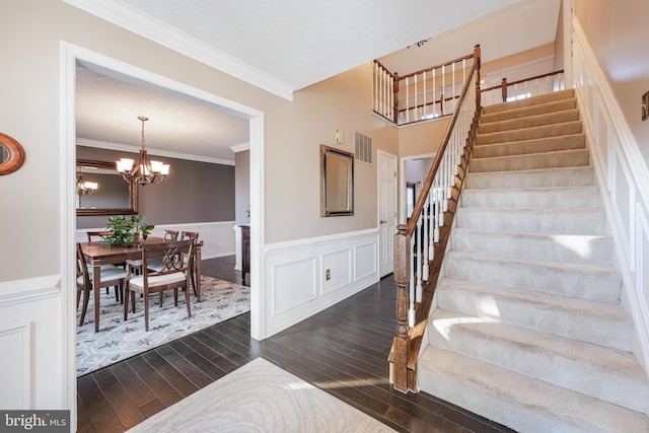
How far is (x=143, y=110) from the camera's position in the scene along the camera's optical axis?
3.48 meters

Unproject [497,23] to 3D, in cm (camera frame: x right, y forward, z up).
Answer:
(340, 523, 378)

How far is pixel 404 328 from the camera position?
66.8 inches

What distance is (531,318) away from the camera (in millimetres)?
1684

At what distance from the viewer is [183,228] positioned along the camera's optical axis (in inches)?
245

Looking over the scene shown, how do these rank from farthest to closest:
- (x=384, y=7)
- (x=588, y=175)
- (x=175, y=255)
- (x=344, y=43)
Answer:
(x=175, y=255)
(x=588, y=175)
(x=344, y=43)
(x=384, y=7)

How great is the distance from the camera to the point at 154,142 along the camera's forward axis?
5141mm

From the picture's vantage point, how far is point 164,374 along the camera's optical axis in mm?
1932

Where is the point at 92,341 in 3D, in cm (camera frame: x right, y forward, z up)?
(-208, 239, -112)

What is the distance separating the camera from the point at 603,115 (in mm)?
2029

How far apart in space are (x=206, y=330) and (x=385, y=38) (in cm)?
299

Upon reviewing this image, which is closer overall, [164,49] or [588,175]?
[164,49]

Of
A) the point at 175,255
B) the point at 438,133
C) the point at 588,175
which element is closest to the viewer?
the point at 588,175

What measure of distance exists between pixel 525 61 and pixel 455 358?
7.54m

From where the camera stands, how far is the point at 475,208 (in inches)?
102

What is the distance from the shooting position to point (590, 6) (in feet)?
8.10

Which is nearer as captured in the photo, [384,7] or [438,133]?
[384,7]

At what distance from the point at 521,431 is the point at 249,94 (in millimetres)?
2938

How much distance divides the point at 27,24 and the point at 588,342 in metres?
3.43

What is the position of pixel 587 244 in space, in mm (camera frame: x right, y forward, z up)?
(1835, 1855, -198)

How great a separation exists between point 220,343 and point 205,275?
2741mm

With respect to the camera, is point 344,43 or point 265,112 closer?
point 344,43

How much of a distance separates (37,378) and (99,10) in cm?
200
